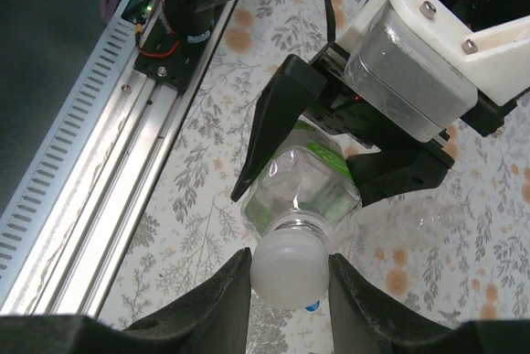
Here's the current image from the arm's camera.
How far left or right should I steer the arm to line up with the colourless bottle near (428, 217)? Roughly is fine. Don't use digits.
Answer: Right: sixteen centimetres
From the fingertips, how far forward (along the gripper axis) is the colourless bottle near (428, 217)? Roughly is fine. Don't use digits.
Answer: Twenty centimetres
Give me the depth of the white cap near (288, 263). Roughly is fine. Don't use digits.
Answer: Fourteen centimetres
